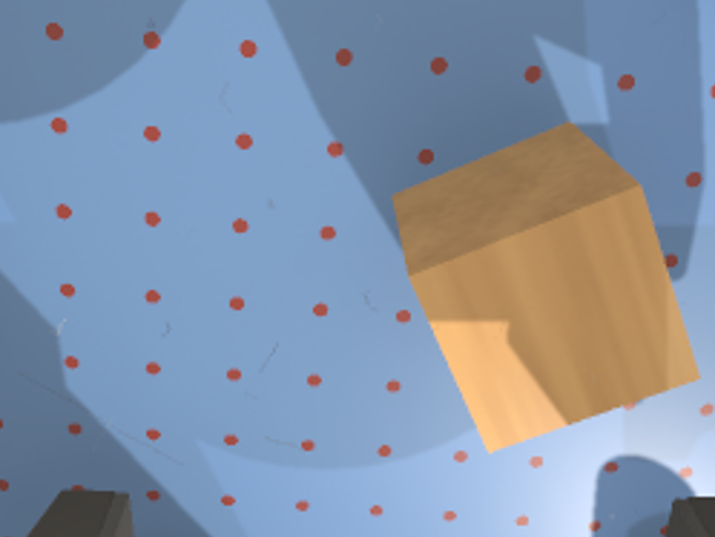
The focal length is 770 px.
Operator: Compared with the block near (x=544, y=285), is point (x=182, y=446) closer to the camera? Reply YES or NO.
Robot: NO
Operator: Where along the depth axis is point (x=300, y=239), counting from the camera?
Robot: 4.5in
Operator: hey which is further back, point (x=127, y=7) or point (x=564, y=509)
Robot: Point (x=564, y=509)
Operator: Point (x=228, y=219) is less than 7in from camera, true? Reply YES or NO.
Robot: YES
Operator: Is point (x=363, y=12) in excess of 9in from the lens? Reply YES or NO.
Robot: NO
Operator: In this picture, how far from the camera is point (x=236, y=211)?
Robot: 4.4in
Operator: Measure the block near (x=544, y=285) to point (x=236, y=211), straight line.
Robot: 1.8in
